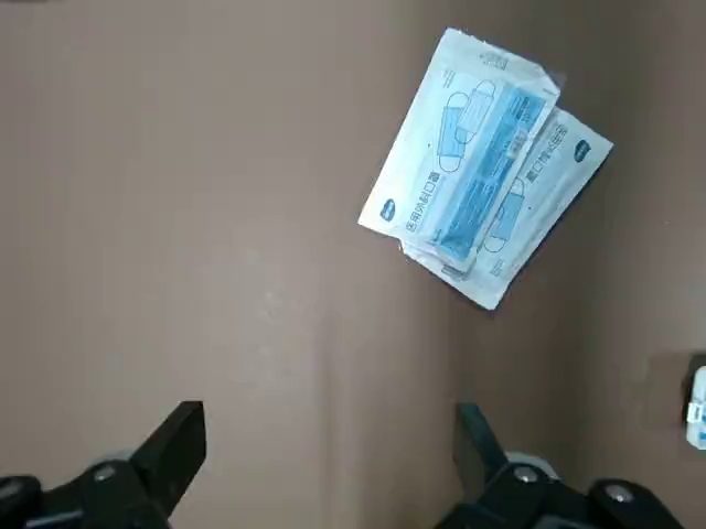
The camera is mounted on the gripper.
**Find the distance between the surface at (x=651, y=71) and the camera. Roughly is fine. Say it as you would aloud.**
twenty inches

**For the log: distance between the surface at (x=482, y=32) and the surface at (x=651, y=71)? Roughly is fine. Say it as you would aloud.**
eight inches

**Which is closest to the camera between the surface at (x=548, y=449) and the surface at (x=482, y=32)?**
the surface at (x=482, y=32)

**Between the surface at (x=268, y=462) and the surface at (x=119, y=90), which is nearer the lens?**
the surface at (x=119, y=90)

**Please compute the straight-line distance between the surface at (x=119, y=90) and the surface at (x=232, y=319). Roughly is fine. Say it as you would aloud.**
twelve inches

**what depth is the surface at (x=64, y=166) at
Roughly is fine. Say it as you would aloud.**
twenty-one inches

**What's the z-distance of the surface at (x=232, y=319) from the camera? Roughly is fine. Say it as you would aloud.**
twenty-two inches

